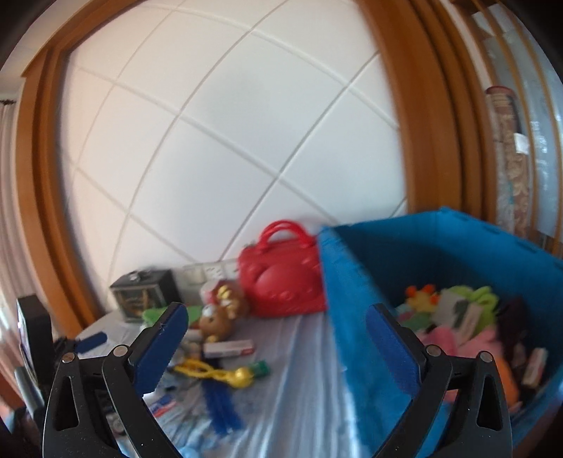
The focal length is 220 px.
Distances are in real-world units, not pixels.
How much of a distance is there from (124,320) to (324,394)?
0.86 metres

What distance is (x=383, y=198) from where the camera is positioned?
0.68 metres

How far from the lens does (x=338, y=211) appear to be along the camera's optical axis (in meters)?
0.69

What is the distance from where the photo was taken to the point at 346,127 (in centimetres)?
61.5

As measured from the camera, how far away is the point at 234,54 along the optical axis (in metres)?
0.53

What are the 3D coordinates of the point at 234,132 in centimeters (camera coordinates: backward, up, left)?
(-61.9, 33.2, 13.8)

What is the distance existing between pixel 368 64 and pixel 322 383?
0.99m

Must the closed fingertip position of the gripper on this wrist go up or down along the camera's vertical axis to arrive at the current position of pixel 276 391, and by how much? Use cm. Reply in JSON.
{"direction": "down", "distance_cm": 31.3}

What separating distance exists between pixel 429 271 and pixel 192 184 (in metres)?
0.80

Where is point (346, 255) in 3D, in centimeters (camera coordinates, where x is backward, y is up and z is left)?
(-33.2, -2.7, -10.8)

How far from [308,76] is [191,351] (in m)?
0.89

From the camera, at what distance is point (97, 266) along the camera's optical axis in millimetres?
737

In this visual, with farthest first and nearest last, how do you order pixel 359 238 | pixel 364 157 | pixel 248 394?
pixel 364 157, pixel 359 238, pixel 248 394

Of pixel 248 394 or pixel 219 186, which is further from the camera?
pixel 219 186

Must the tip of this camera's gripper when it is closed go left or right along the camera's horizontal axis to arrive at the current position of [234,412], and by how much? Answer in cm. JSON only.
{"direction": "left", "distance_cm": 9.5}

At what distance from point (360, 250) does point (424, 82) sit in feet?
2.02

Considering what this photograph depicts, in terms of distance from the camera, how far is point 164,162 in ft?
2.08

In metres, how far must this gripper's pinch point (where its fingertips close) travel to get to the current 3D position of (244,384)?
0.42

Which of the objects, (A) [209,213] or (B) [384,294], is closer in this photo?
(B) [384,294]

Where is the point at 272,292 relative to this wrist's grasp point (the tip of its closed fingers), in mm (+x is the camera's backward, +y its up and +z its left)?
(-465, -114, 18)

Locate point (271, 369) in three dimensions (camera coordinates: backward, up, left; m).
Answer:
(-0.475, -0.329, 0.017)

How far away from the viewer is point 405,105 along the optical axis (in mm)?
495

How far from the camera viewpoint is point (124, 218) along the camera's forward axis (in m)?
0.68

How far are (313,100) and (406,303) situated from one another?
2.174 feet

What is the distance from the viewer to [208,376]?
0.42m

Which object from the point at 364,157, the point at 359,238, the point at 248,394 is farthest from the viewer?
the point at 364,157

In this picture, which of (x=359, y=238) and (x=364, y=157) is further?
(x=364, y=157)
